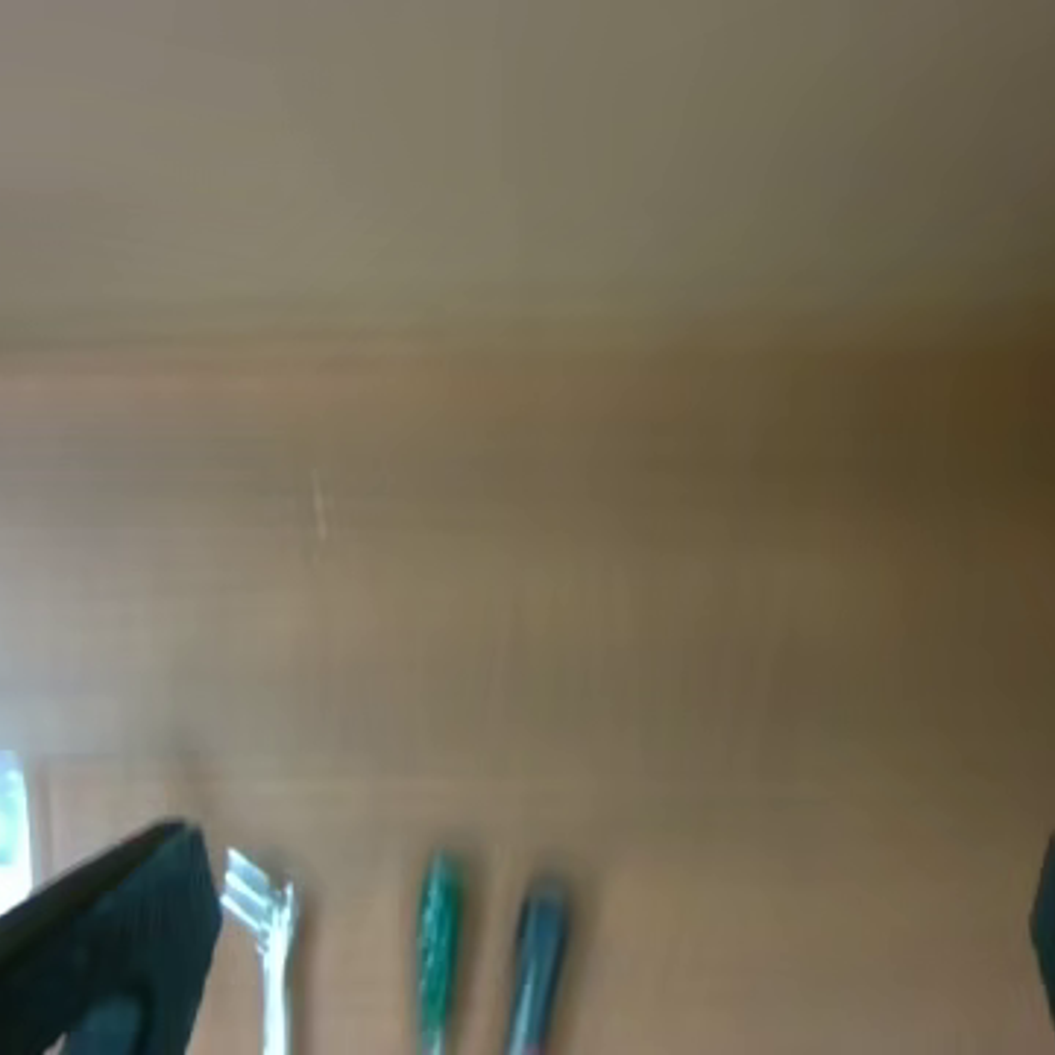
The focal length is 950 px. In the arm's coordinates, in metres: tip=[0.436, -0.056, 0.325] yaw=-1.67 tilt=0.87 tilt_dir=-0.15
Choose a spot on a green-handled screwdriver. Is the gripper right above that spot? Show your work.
Green-handled screwdriver: pixel (441, 898)
Going straight down, the gripper lands at: (575, 946)
Gap right in the image ≈ -0.057 m
Gap up in the image ≈ 0.018 m
Image right, in the arm's axes = (cos(yaw), sin(yaw)) = (cos(-1.67), sin(-1.67)) = (-0.099, -0.995)
Image up, in the arm's axes = (-sin(yaw), cos(yaw)) = (0.995, -0.099)
Move = gap right × image right + gap up × image up = -0.057 × (-0.099, -0.995) + 0.018 × (0.995, -0.099) = (0.024, 0.055) m
Target = tip + move = (0.436, -0.056) + (0.024, 0.055) = (0.460, -0.001) m
Length of the move = √(0.024² + 0.055²) = 0.060 m
Lined up (within 0.02 m)? 0.060 ≥ 0.02, so no
